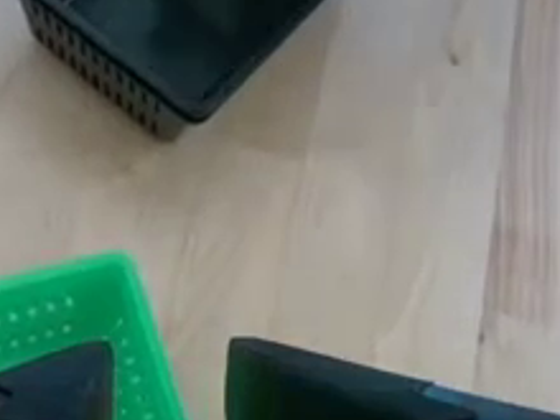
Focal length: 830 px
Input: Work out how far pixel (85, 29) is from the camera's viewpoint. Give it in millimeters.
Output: 335 millimeters
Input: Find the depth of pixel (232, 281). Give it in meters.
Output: 0.370 meters
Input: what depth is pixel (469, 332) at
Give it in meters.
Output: 0.399 meters
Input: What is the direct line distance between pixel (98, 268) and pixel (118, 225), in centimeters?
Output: 8.6 centimeters
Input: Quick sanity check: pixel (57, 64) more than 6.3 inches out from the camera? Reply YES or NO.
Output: YES
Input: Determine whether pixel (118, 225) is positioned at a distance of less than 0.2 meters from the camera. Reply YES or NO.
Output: NO
